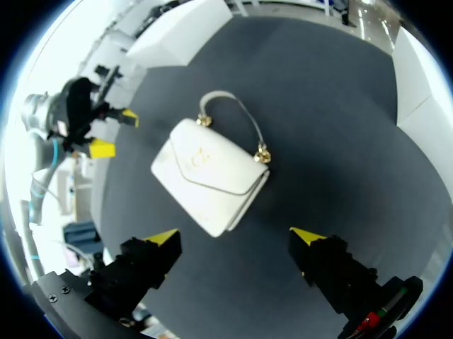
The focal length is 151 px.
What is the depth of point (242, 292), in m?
0.246
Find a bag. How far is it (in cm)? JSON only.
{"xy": [210, 174], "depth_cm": 22.6}
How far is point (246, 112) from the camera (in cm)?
27.9
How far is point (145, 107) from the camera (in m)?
0.430
